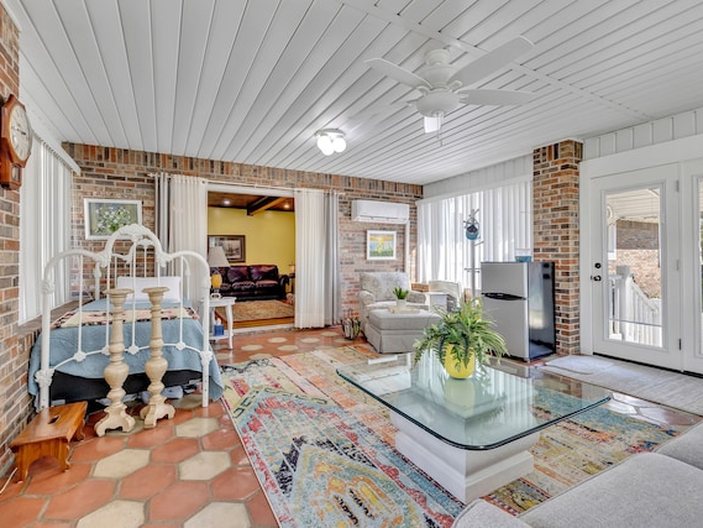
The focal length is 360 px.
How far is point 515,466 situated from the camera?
1.83m

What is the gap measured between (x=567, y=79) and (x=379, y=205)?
3480 mm

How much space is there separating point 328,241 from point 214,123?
8.35 feet

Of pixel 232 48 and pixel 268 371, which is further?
pixel 268 371

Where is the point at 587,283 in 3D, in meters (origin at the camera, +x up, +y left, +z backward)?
(-0.22, -2.66, -4.10)

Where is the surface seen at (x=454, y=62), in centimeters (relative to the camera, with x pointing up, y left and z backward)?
(134, -68, -239)

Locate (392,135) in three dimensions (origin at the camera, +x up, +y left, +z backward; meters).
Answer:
(1.38, -0.44, -3.84)

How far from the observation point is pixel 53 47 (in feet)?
7.14

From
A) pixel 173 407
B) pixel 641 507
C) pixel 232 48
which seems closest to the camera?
pixel 641 507

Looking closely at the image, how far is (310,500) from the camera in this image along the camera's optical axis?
167 cm

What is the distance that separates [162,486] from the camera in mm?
1773

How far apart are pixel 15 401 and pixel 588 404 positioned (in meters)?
3.13

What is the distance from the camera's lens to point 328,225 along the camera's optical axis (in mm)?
5582

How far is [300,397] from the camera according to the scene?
2.86m

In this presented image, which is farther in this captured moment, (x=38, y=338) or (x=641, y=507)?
(x=38, y=338)

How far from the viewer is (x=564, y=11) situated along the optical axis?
1919 mm

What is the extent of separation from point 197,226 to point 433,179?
151 inches

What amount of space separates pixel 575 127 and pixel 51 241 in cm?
527

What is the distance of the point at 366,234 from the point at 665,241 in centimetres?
377

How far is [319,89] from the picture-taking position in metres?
2.75

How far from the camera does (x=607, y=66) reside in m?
2.50

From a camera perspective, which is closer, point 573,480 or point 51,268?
point 573,480

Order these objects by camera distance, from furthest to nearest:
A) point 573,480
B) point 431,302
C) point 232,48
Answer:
point 431,302, point 232,48, point 573,480
